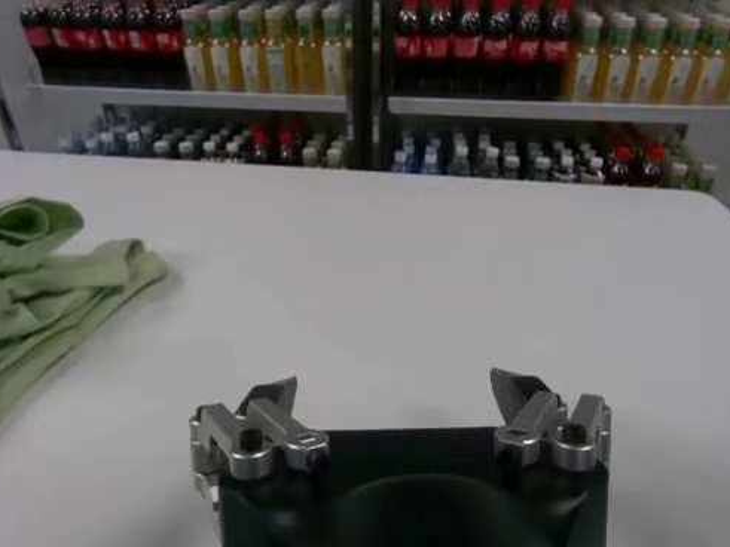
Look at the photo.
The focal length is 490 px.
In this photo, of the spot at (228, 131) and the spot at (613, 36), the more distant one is the spot at (228, 131).
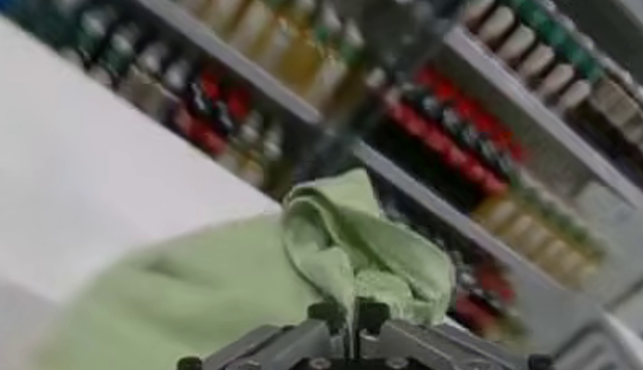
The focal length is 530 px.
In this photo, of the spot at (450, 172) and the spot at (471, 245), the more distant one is the spot at (471, 245).
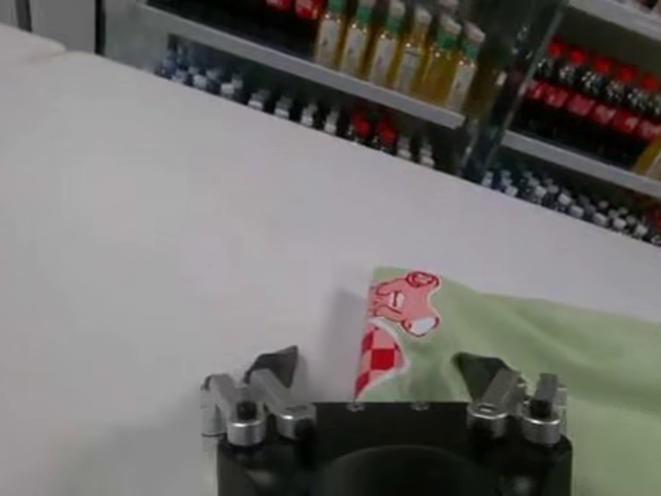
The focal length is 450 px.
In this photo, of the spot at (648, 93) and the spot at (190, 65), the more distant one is the spot at (190, 65).
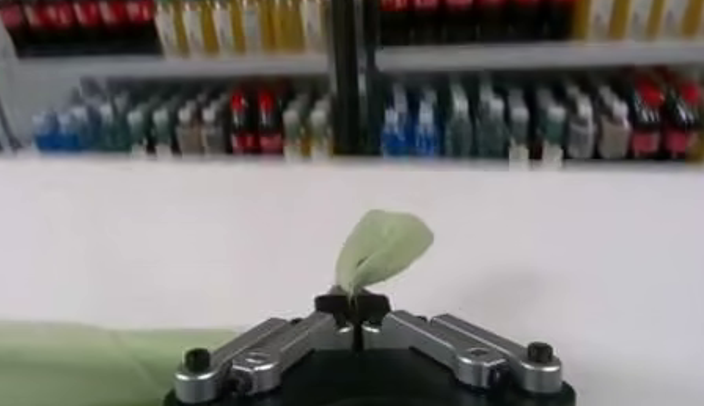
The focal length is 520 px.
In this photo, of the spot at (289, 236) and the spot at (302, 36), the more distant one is the spot at (302, 36).
